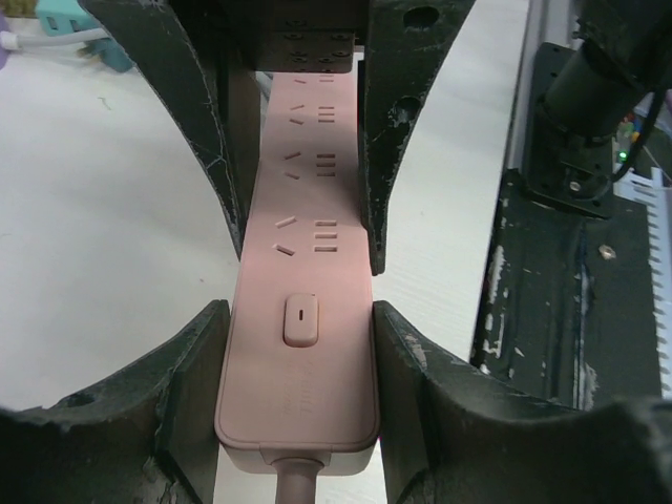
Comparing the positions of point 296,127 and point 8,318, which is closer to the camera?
point 296,127

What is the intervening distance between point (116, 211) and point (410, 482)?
0.267 metres

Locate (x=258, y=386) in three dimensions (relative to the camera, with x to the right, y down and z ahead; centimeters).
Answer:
(-2.1, 3.6, 12.0)

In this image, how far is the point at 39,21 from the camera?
1.205ft

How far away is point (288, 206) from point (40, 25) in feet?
1.162

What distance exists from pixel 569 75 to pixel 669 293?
17.7 centimetres

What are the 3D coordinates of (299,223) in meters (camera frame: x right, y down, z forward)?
(-0.013, -0.010, 0.158)

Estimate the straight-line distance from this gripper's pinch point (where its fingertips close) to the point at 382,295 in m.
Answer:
0.152

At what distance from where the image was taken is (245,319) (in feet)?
0.434

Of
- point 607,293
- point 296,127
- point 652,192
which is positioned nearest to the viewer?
point 296,127

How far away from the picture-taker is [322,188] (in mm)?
170

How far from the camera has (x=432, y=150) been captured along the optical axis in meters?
0.367

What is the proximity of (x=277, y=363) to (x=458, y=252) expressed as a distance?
22.4 centimetres

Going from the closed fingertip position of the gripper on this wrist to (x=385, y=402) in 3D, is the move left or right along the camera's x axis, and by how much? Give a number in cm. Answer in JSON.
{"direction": "right", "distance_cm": 2.4}

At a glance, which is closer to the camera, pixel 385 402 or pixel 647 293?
pixel 385 402

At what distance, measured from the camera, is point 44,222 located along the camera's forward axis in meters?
0.279

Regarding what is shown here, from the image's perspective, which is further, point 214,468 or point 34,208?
point 34,208

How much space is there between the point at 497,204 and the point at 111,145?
290mm

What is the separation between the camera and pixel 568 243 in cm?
34.0

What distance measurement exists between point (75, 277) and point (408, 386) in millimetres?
246

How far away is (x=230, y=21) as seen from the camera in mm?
136

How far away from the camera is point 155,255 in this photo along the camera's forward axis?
28.1cm

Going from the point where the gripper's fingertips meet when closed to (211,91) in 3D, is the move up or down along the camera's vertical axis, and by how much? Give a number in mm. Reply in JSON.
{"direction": "up", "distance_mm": 63}

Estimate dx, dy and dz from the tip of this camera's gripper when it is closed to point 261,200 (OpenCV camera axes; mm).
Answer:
(-16, -38, 16)

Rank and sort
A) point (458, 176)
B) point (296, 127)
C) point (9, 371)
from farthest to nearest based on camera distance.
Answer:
point (458, 176), point (9, 371), point (296, 127)

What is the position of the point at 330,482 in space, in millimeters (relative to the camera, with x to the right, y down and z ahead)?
(-3, 121, 237)

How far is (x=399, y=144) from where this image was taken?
0.136 m
